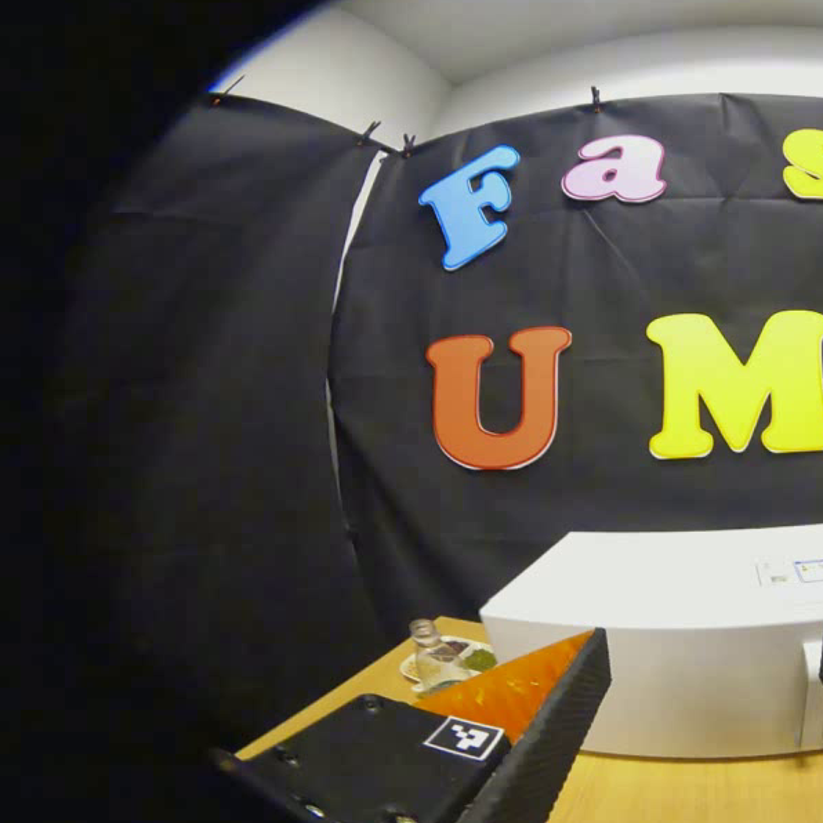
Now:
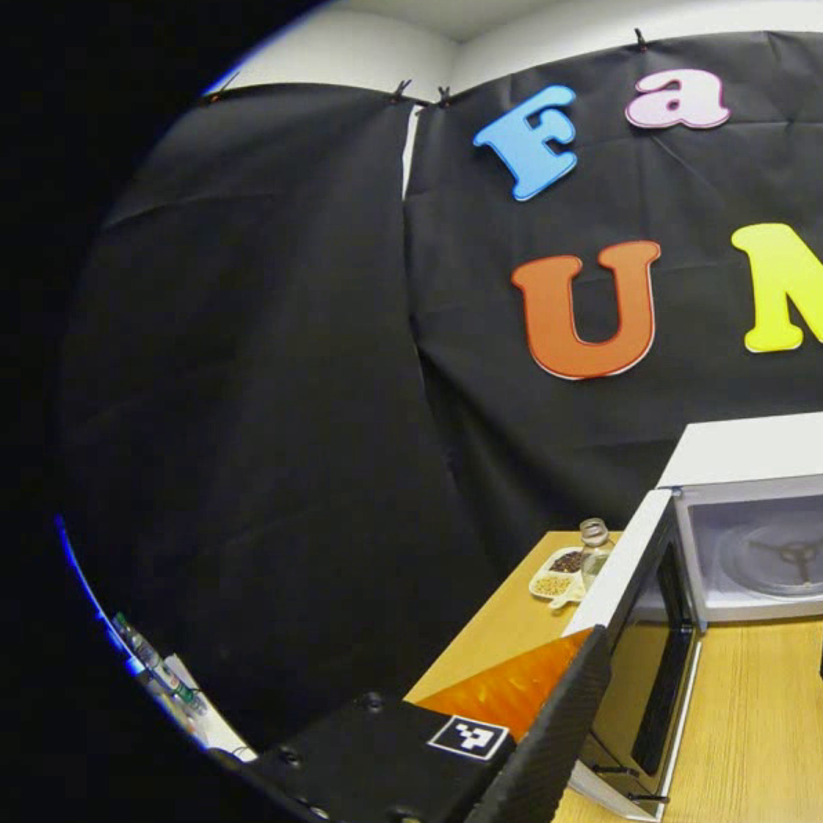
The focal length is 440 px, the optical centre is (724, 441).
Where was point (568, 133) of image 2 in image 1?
[504, 200]
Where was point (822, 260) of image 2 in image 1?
[741, 357]
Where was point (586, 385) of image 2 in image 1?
[483, 477]
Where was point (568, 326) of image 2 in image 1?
[472, 412]
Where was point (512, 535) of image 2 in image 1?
[405, 609]
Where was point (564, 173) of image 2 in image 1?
[492, 244]
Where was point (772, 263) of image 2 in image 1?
[687, 359]
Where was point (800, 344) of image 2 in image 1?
[709, 452]
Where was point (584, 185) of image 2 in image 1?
[509, 260]
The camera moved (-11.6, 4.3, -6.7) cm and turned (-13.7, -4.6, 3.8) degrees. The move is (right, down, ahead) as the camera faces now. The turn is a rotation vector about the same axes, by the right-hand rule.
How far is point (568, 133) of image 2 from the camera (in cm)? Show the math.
In image 1: (504, 200)
Lens distortion: too large to triangulate
Depth ~ 66.9 cm
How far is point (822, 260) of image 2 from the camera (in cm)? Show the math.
In image 1: (741, 357)
Lens distortion: too large to triangulate
Depth ~ 77.6 cm
